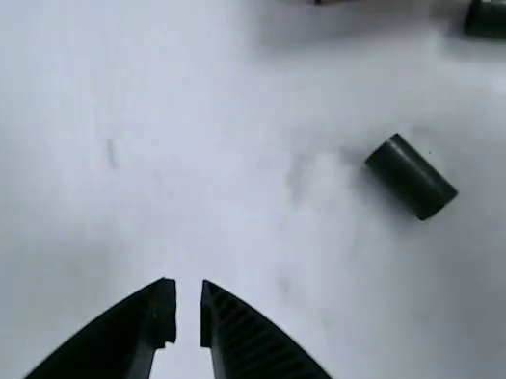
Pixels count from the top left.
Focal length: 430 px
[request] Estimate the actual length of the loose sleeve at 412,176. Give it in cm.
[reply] around 3.4 centimeters
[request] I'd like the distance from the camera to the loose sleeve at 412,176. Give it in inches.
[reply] around 6.8 inches
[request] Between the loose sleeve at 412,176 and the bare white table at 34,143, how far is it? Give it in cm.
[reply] around 18.0 centimeters
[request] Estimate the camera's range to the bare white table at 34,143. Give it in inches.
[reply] around 9.0 inches
